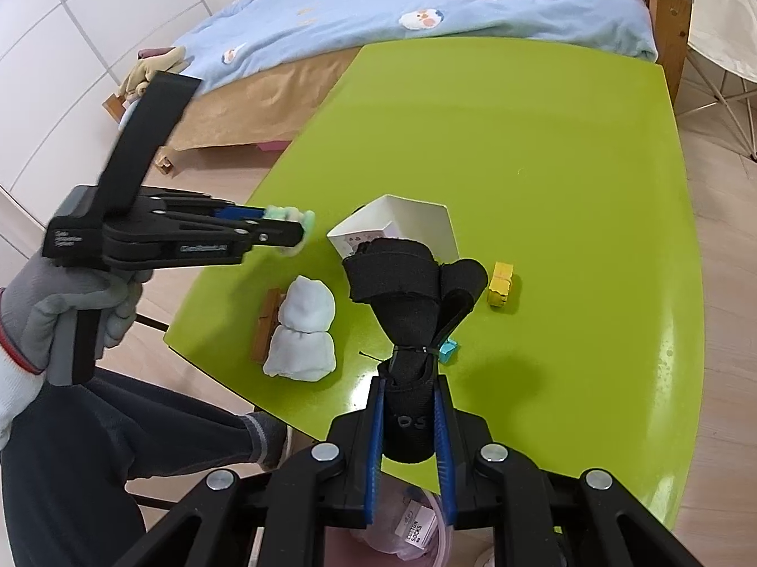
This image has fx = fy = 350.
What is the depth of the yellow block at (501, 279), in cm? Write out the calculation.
Physical size ≈ 2.9 cm
Edges: (493, 307), (506, 263)
Size in the image = √((506 − 493)² + (307 − 263)²) = 46 px
Depth = focal length × physical size / size in the image = 350 × 2.9 / 46 = 22.1 cm
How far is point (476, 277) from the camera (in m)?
0.130
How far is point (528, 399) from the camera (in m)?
0.190
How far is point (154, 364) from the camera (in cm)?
80.8
